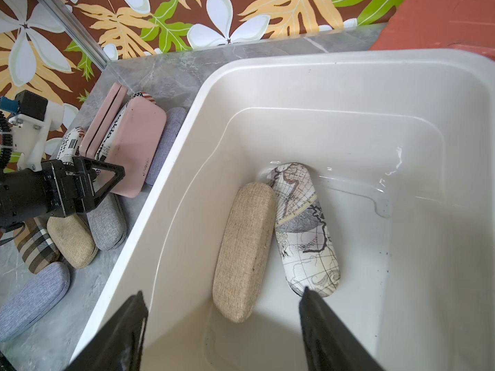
gap fingertips the pink case at (144, 118) - 37.5 cm
